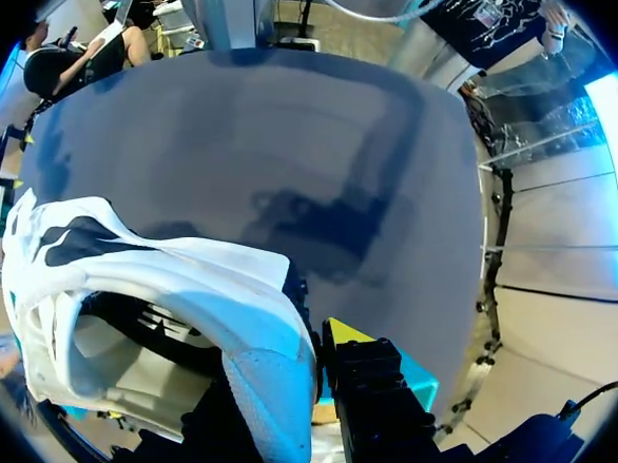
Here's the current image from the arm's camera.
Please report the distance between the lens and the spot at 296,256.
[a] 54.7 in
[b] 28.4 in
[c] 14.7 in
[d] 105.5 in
[c] 14.7 in
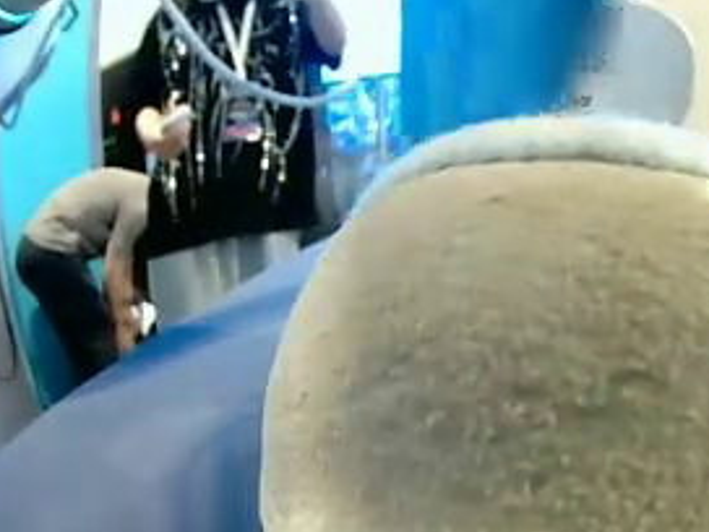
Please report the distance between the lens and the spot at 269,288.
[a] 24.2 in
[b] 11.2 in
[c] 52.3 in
[a] 24.2 in
